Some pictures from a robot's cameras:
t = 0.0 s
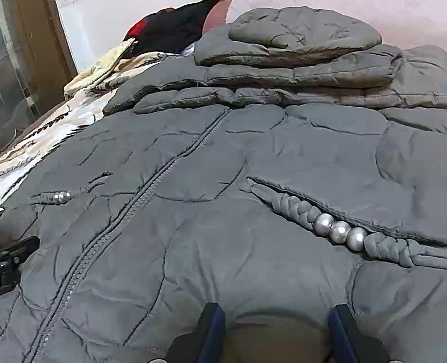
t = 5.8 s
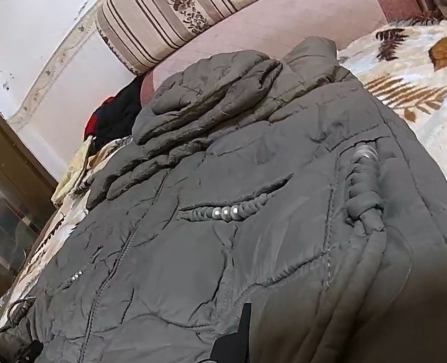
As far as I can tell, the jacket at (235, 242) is 19 cm from the camera.
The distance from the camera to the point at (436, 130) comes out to 18 cm.
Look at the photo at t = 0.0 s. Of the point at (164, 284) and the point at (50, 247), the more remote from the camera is the point at (50, 247).
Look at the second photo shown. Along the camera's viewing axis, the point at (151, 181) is 42 cm out.
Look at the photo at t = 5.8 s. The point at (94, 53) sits 107 cm from the camera.
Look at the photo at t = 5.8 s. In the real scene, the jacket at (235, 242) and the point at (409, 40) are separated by 46 cm, point to point.
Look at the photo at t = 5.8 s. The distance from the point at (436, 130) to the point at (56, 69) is 145 cm.
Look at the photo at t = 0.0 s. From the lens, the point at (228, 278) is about 12 cm away.
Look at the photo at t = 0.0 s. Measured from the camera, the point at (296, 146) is 21 cm away.
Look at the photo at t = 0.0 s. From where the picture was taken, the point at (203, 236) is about 14 cm away.
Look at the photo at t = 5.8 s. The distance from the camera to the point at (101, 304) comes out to 24 cm.
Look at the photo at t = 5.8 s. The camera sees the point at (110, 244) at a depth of 33 cm.
